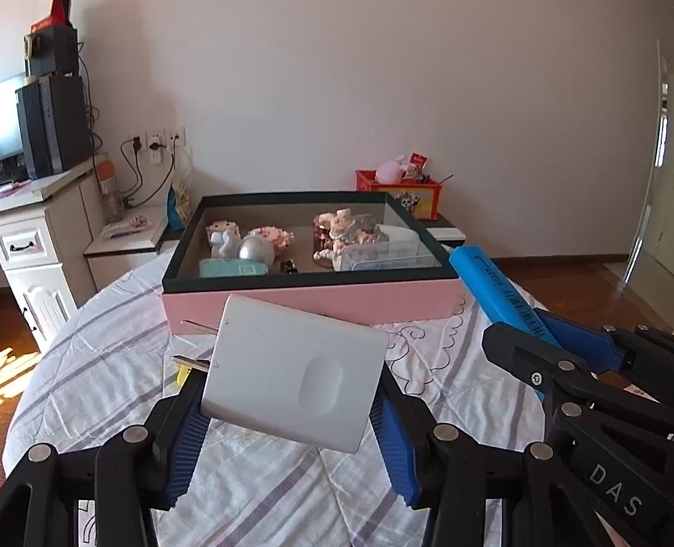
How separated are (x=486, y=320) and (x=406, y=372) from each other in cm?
12.4

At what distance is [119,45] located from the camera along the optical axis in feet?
3.14

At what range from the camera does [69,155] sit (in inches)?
35.94

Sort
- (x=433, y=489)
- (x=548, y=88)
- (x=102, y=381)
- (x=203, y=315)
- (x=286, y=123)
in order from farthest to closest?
(x=548, y=88)
(x=286, y=123)
(x=203, y=315)
(x=102, y=381)
(x=433, y=489)

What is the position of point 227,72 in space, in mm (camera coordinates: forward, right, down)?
(1158, -413, -822)

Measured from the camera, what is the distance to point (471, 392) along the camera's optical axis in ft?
0.84

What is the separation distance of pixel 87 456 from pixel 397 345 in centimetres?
27.2

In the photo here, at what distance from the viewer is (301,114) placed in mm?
1322

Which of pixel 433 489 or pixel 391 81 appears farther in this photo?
pixel 391 81

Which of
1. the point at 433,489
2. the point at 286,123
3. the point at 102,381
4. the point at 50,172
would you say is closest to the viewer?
the point at 433,489

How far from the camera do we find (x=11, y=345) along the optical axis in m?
1.04

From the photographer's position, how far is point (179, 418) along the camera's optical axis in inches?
3.09

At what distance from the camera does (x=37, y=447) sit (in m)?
0.05

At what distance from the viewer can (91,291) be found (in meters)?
1.04

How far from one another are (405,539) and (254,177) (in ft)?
4.71

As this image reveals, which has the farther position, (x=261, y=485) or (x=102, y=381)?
(x=102, y=381)

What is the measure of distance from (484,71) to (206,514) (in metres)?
1.87

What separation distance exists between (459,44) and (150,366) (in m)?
1.74

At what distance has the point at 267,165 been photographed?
1397 millimetres

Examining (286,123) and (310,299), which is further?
(286,123)

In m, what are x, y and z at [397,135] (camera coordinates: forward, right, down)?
(1.460, 0.292, -0.624)

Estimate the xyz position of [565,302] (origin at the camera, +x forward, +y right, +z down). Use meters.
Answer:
(1.719, 1.387, 0.160)

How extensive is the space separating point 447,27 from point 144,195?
1.60 m
